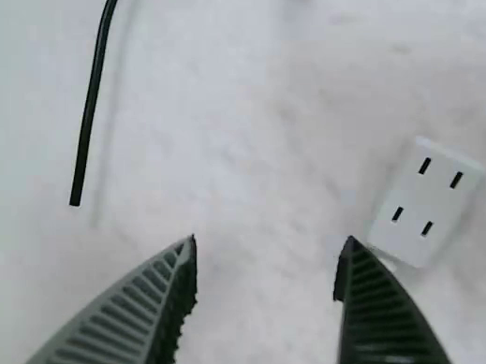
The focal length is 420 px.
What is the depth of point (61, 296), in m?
0.223
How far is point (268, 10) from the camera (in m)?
0.176
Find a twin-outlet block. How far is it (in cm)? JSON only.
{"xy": [422, 204], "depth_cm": 17.2}
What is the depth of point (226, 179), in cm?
19.2
